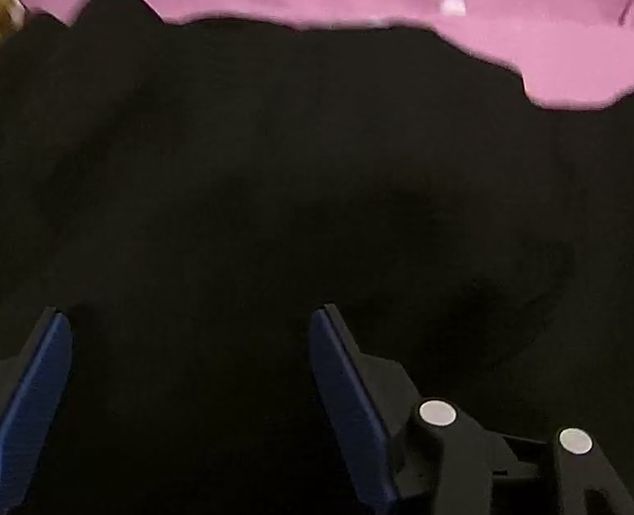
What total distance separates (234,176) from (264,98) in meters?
0.042

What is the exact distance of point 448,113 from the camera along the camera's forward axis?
0.587ft

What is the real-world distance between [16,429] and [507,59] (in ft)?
1.012

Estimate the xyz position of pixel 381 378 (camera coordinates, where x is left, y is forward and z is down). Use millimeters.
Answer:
(-13, 94, 23)

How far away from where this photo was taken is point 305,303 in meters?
0.140

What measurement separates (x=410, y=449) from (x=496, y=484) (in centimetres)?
1.7

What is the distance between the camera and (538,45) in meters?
0.291

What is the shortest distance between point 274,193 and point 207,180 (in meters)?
0.022

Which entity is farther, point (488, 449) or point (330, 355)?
point (330, 355)

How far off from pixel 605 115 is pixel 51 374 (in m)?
0.228

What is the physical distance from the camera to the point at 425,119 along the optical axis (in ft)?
0.577

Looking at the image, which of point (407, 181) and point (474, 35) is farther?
point (474, 35)

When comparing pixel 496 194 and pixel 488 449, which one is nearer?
pixel 488 449

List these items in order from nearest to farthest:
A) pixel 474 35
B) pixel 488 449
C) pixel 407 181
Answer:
pixel 488 449
pixel 407 181
pixel 474 35

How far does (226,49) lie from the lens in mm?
200

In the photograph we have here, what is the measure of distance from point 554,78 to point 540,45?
43 millimetres

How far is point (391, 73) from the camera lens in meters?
0.191

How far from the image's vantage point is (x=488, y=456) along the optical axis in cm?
7.4

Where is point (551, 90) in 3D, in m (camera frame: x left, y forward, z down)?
(-0.139, 0.256, -0.087)

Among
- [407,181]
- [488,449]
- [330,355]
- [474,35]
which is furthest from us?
[474,35]

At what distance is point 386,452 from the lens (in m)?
0.077

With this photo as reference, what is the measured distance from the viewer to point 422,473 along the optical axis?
75mm

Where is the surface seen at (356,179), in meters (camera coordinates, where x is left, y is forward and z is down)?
(-0.013, 0.158, -0.024)
